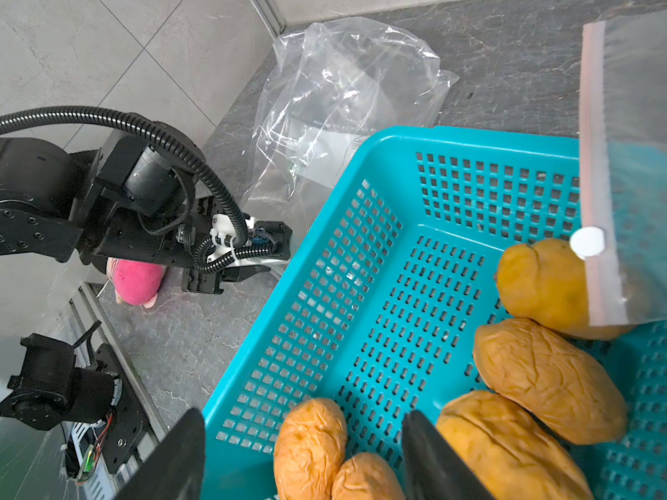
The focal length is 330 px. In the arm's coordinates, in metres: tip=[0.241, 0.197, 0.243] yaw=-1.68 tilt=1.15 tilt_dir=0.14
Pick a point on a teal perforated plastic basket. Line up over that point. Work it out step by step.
Teal perforated plastic basket: at (382, 300)
Where the gripper would land: (450, 466)
Gap right in the picture ≈ -0.037 m
Gap up in the picture ≈ 0.135 m
Picture right, in the arm's axes = (cos(yaw), sin(yaw)) = (cos(-1.68), sin(-1.68)) = (-0.109, -0.994)
Picture up, in the arm's axes = (-sin(yaw), cos(yaw)) = (0.994, -0.109)
Move = gap right * picture right + gap up * picture up = -0.037 * (-0.109, -0.994) + 0.135 * (0.994, -0.109) = (0.138, 0.022) m
New position = tip + move = (0.241, 0.197) + (0.138, 0.022) = (0.379, 0.219) m
Distance to move = sqrt(0.138^2 + 0.022^2) = 0.140 m
Lined up before moving (within 0.02 m)? 0.140 >= 0.02, so no
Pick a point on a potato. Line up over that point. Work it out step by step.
Potato: at (517, 461)
Where the gripper would land: (450, 466)
Gap right in the picture ≈ 0.047 m
Gap up in the picture ≈ -0.001 m
Picture right, in the arm's axes = (cos(yaw), sin(yaw)) = (cos(-1.68), sin(-1.68)) = (-0.109, -0.994)
Picture up, in the arm's axes = (-sin(yaw), cos(yaw)) = (0.994, -0.109)
Move = gap right * picture right + gap up * picture up = 0.047 * (-0.109, -0.994) + (-0.001) * (0.994, -0.109) = (-0.006, -0.047) m
New position = tip + move = (0.241, 0.197) + (-0.006, -0.047) = (0.235, 0.150) m
Distance to move = sqrt((-0.006)^2 + (-0.047)^2) = 0.047 m
Lined up before moving (within 0.02 m)? 0.047 >= 0.02, so no
